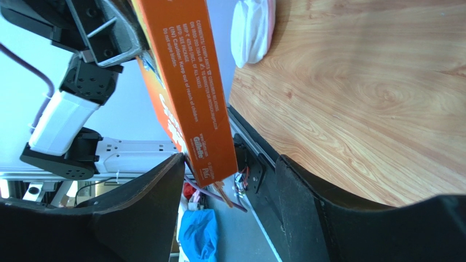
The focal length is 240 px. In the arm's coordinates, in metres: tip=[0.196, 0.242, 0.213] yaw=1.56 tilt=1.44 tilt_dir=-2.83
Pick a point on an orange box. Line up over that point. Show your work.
Orange box: at (183, 81)
Going straight down, the gripper lands at: (432, 173)
Error right in the image ~ 0.045 m (measured in the arm's xy plane; from this camera angle, the point appears left of the landing spot)
Error up in the image ~ 0.021 m
Image right, in the arm's axes = (cos(yaw), sin(yaw)) = (cos(1.56), sin(1.56)) = (0.011, 1.000)
Image up, in the arm's axes = (-sin(yaw), cos(yaw)) = (-1.000, 0.011)
Move = error right * image right + error up * image up = 0.045 * (0.011, 1.000) + 0.021 * (-1.000, 0.011) = (-0.021, 0.045) m
New position = tip + move = (0.196, 0.242) + (-0.021, 0.045) = (0.175, 0.287) m
Length of the move = sqrt((-0.021)**2 + 0.045**2) = 0.050 m
Lined up already (within 0.02 m)? 0.050 >= 0.02, so no
